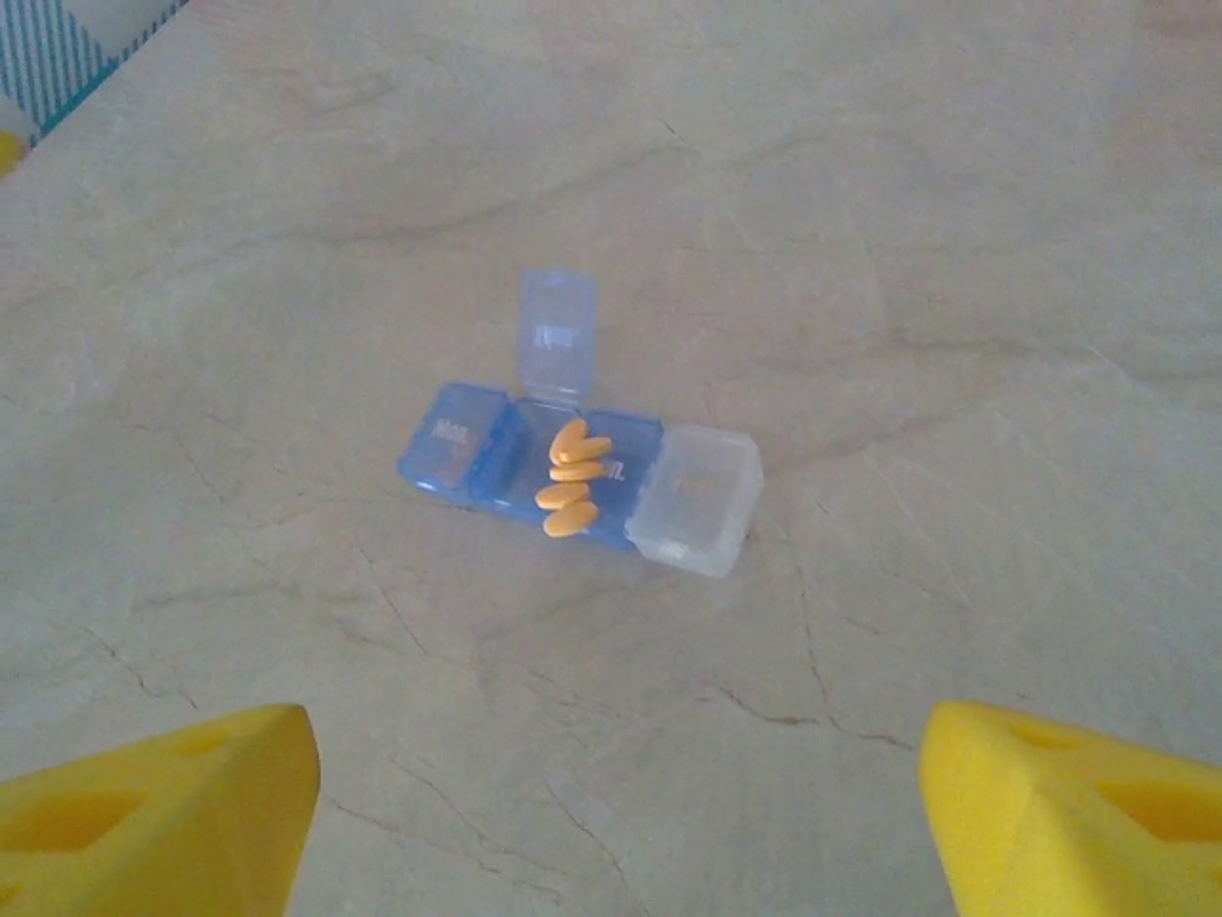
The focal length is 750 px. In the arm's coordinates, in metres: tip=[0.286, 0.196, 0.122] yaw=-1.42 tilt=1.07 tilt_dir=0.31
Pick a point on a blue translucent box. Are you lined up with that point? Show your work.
Blue translucent box: at (676, 495)
Going straight down, the gripper lands at: (744, 846)
Error right in the picture ≈ -0.007 m
Error up in the picture ≈ 0.088 m
Picture right, in the arm's axes = (cos(yaw), sin(yaw)) = (cos(-1.42), sin(-1.42)) = (0.150, -0.989)
Picture up, in the arm's axes = (-sin(yaw), cos(yaw)) = (0.989, 0.150)
Move = error right * picture right + error up * picture up = -0.007 * (0.150, -0.989) + 0.088 * (0.989, 0.150) = (0.086, 0.020) m
Target = tip + move = (0.286, 0.196) + (0.086, 0.020) = (0.372, 0.216) m
Length of the move = sqrt(0.086^2 + 0.020^2) = 0.088 m
Lined up (within 0.02 m)? 0.088 >= 0.02, so no
